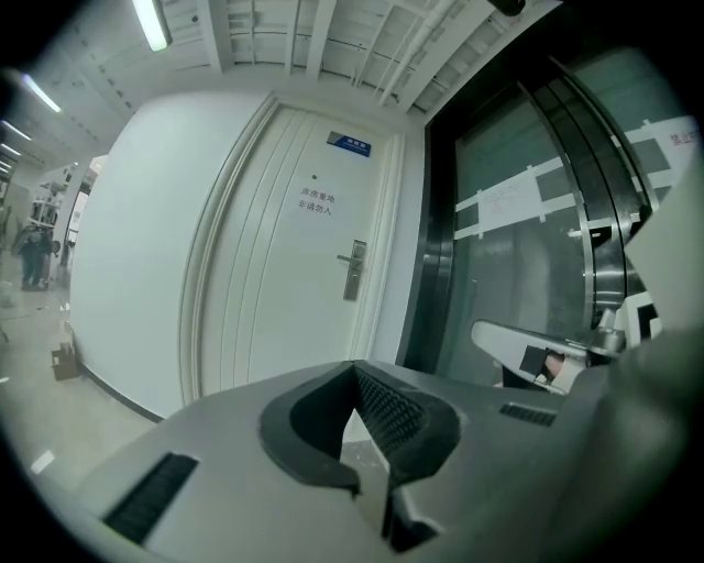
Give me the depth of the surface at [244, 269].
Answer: 77.1 cm
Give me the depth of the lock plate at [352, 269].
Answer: 90.3 cm
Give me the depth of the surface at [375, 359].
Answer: 91.5 cm
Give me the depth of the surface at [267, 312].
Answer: 80.4 cm
